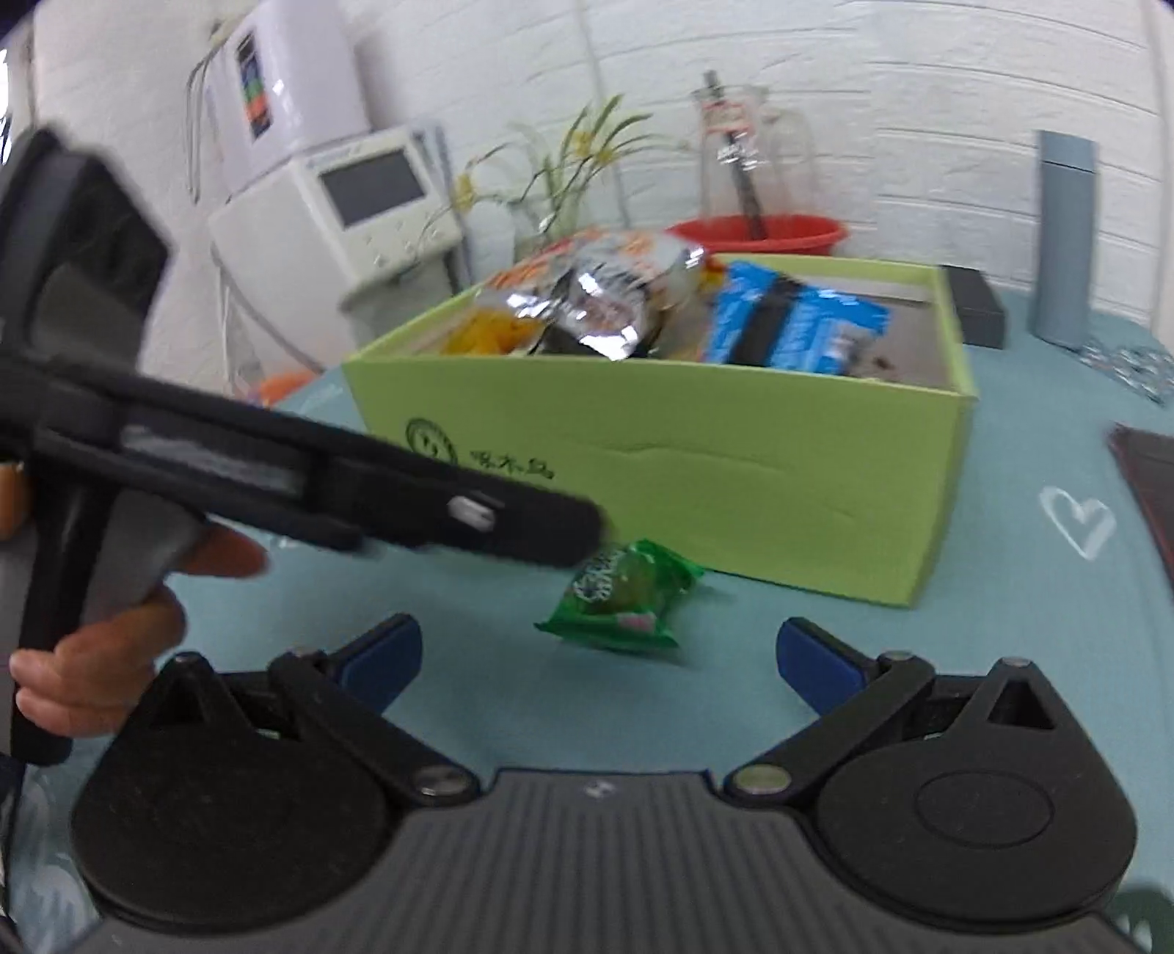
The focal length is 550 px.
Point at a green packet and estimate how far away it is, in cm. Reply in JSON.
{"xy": [617, 601], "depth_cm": 18.0}
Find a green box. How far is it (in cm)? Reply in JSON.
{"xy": [813, 481], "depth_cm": 17.6}
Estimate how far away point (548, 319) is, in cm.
24.3
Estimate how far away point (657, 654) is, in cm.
19.3
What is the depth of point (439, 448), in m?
0.27
